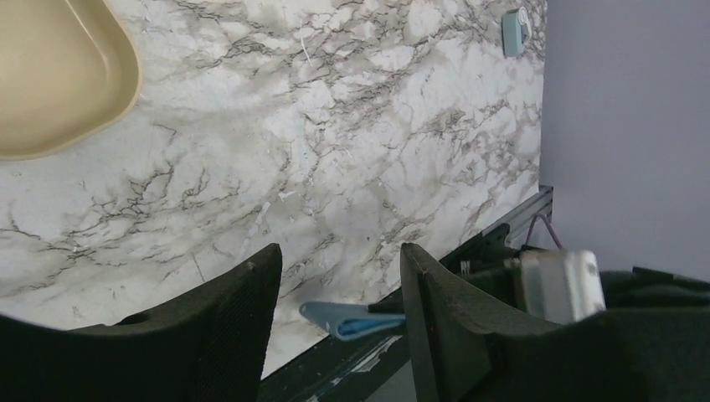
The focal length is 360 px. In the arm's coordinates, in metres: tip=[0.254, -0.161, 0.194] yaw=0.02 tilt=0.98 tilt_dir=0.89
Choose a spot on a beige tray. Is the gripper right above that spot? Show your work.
Beige tray: pixel (50, 75)
Where the gripper would land: (182, 197)
Offset right in the picture: about -0.069 m
Offset up in the picture: about 0.081 m
Picture right, in the arm's axes = (cos(yaw), sin(yaw)) = (cos(0.02), sin(0.02)) = (1.000, 0.020)
Picture up, in the arm's axes = (-sin(yaw), cos(yaw)) = (-0.020, 1.000)
Move = offset right * picture right + offset up * picture up = -0.069 * (1.000, 0.020) + 0.081 * (-0.020, 1.000) = (-0.071, 0.080) m
New position = tip + move = (0.254, -0.161) + (-0.071, 0.080) = (0.183, -0.081) m
Distance to move = sqrt((-0.071)^2 + 0.080^2) = 0.107 m
Lined up (within 0.02 m)? 0.107 >= 0.02, so no
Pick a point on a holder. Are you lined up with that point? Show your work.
Holder: pixel (347, 320)
Where the gripper would land: (182, 197)
Offset right in the picture: about 0.073 m
Offset up in the picture: about -0.087 m
Picture right, in the arm's axes = (cos(yaw), sin(yaw)) = (cos(0.02), sin(0.02)) = (1.000, 0.020)
Picture up, in the arm's axes = (-sin(yaw), cos(yaw)) = (-0.020, 1.000)
Move = offset right * picture right + offset up * picture up = 0.073 * (1.000, 0.020) + (-0.087) * (-0.020, 1.000) = (0.075, -0.086) m
New position = tip + move = (0.254, -0.161) + (0.075, -0.086) = (0.329, -0.247) m
Distance to move = sqrt(0.075^2 + (-0.086)^2) = 0.114 m
Lined up (within 0.02 m)? 0.114 >= 0.02, so no
